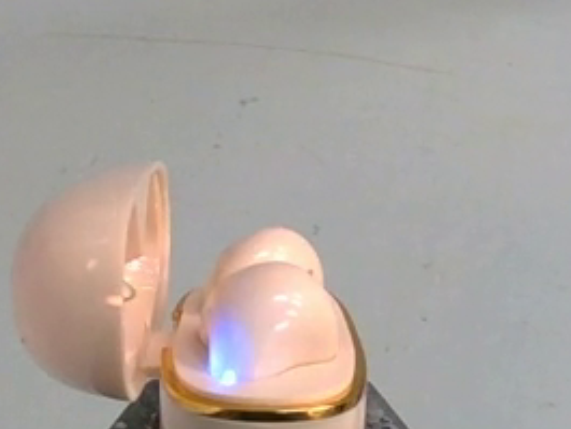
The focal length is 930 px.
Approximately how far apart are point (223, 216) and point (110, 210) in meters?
0.28

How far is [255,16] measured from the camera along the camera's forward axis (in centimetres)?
42.8

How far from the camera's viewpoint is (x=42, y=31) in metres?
0.43

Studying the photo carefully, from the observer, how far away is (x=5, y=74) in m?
0.41

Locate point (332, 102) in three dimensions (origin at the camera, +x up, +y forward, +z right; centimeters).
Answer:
(4.8, 40.6, 2.0)

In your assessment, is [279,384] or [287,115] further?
[287,115]

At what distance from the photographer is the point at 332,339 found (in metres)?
0.10

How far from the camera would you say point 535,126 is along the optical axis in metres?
0.40

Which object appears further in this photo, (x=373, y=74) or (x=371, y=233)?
(x=373, y=74)

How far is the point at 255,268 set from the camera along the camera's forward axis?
0.333 ft

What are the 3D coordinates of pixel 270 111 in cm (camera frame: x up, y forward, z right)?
(4.4, 40.4, -0.7)

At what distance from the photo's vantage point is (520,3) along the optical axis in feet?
1.42

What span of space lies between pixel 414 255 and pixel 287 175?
0.205ft

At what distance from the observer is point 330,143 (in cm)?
39.6

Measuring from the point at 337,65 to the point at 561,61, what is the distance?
0.10 metres

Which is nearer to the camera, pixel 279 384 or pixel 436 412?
pixel 279 384

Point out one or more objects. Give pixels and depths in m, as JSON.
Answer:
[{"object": "cream charging case", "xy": [263, 417], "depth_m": 0.091}]

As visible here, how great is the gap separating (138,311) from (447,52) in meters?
0.34
